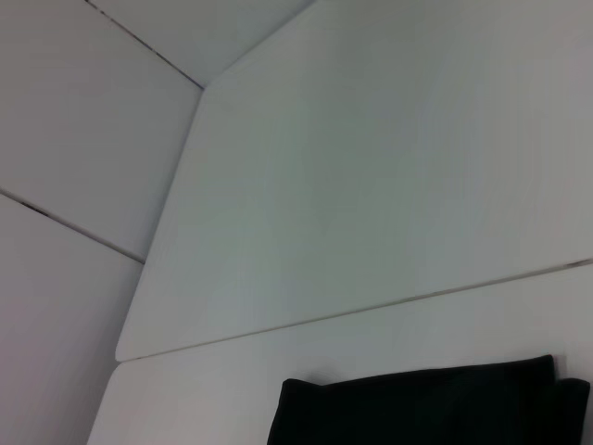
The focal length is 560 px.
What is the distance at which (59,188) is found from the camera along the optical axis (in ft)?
2.885

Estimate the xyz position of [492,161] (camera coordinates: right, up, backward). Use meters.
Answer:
(0.167, 0.055, -0.494)

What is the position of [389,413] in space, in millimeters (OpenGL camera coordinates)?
(69, -149, -443)

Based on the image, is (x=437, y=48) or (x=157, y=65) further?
(x=157, y=65)

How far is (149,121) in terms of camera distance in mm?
1020

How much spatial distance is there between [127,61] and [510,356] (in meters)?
0.855

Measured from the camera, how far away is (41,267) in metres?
0.837

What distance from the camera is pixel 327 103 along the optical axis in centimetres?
75.3

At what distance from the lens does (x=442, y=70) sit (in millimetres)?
607

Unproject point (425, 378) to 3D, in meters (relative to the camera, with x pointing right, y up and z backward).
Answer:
(0.095, -0.119, -0.435)

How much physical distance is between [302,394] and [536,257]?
0.794ft

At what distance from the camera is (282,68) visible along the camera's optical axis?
2.986 ft

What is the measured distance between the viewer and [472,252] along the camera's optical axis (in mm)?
462

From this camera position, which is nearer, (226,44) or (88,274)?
(88,274)

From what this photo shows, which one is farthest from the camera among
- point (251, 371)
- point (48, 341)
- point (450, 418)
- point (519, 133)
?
point (48, 341)

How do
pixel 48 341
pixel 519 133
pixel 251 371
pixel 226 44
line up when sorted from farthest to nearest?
pixel 226 44
pixel 48 341
pixel 251 371
pixel 519 133

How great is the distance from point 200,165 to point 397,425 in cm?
63.8

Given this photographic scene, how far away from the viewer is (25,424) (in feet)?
2.548

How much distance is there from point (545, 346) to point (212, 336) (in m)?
0.411

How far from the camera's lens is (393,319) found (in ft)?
1.602

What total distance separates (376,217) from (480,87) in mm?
161

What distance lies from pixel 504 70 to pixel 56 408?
73.3 centimetres

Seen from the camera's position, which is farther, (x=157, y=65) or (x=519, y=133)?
(x=157, y=65)
